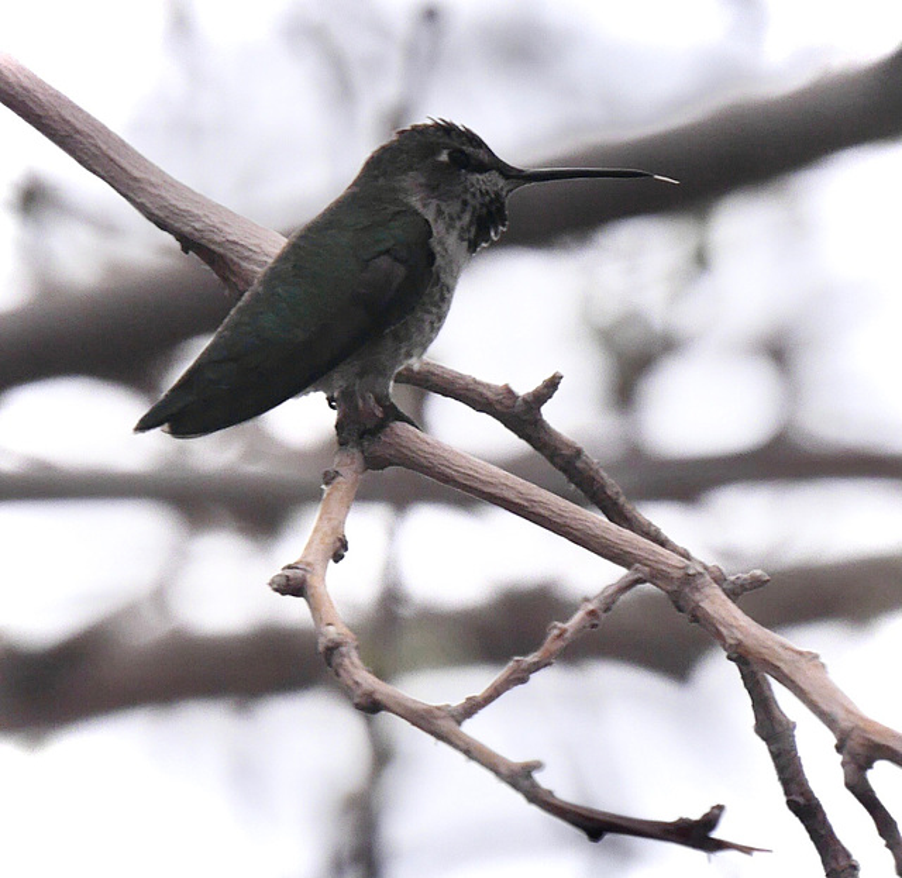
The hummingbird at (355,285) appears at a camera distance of 0.237m.
